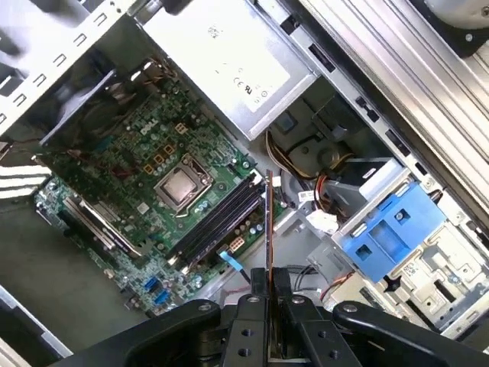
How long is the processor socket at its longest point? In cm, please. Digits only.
6.8
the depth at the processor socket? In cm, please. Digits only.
39.3
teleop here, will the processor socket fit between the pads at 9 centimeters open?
Yes.
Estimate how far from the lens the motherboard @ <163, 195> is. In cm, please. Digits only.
39.3
